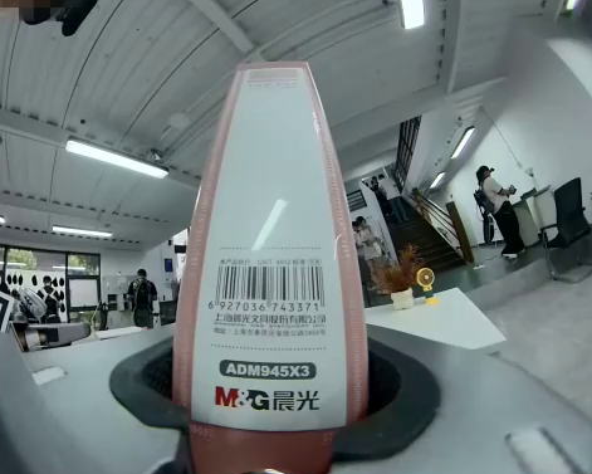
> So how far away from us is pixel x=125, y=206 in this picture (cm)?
278.3
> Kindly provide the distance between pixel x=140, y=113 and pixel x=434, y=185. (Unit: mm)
6705
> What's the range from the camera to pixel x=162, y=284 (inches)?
206.7
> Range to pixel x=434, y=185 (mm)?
4932
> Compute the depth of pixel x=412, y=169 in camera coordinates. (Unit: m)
4.613
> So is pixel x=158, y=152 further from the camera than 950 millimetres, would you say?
yes
